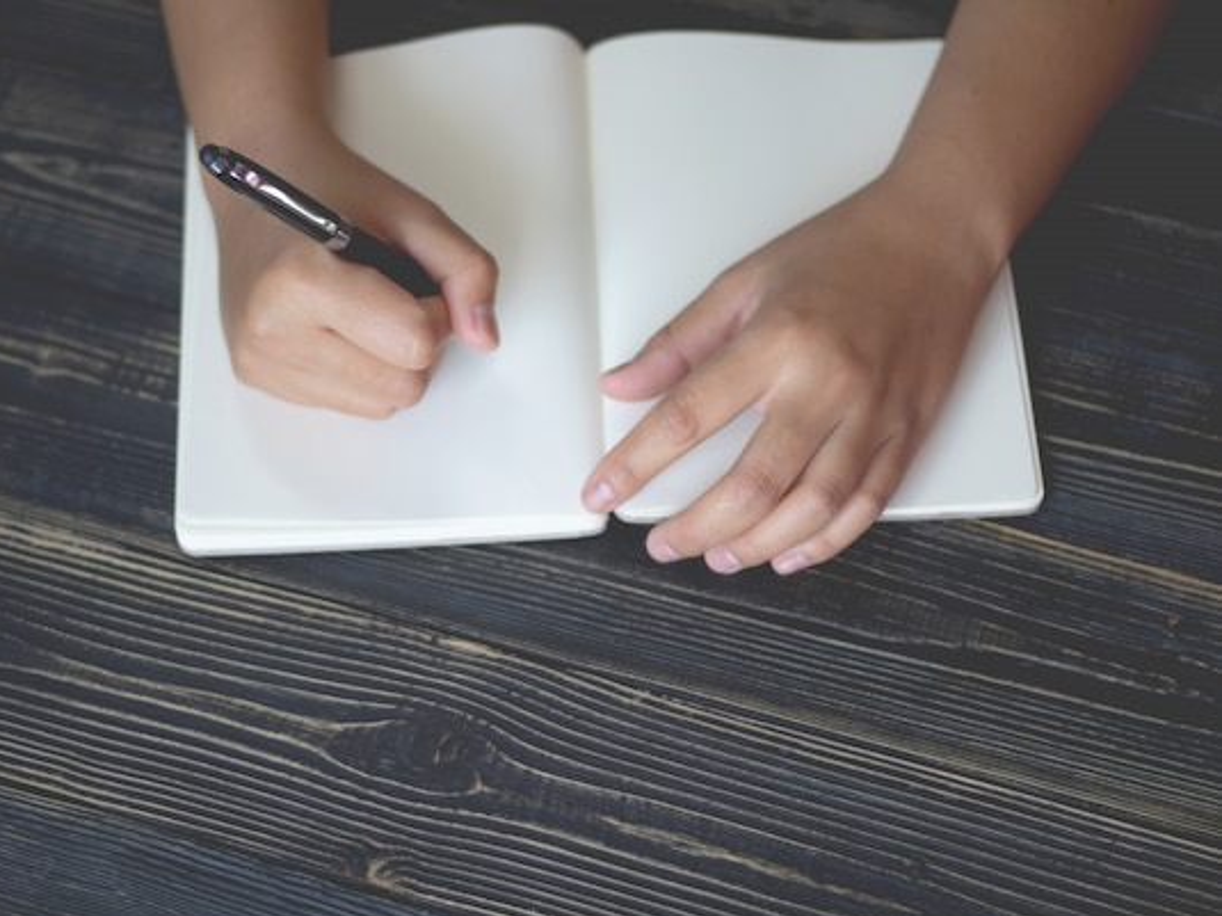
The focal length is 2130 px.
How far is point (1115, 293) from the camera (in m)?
0.808
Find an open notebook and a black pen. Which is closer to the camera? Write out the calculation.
Open notebook: pixel (574, 286), depth ≈ 77.7 cm
Black pen: pixel (316, 220), depth ≈ 68.4 cm
Depths: 68.4 < 77.7
Closer: black pen
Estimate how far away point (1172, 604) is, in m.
0.766
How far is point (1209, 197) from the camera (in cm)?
82.3
